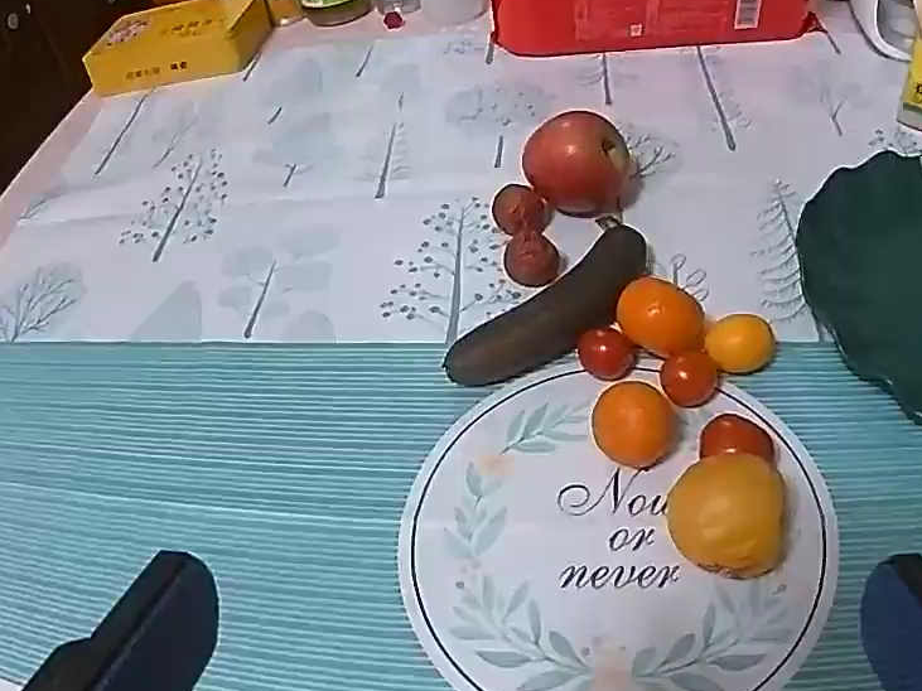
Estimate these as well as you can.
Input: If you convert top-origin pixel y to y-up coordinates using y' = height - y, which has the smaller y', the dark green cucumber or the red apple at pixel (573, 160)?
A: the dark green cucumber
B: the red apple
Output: A
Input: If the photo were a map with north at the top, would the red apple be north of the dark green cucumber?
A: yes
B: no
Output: A
